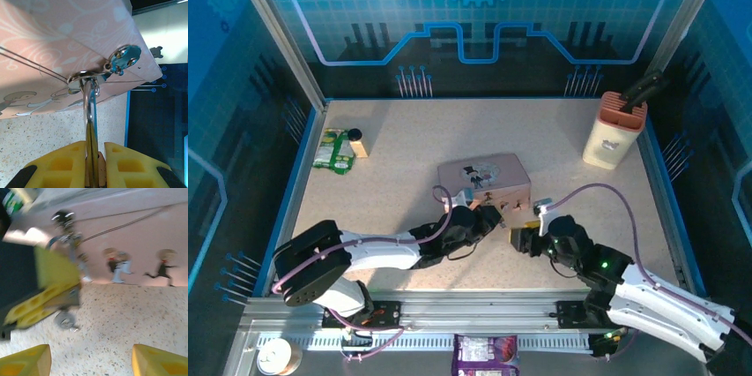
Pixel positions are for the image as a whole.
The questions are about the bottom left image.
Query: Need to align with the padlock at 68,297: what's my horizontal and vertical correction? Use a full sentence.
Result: To line the gripper up with the padlock at 68,297, it should move 1.7 cm left and 1.1 cm up.
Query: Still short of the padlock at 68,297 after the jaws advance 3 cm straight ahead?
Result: yes
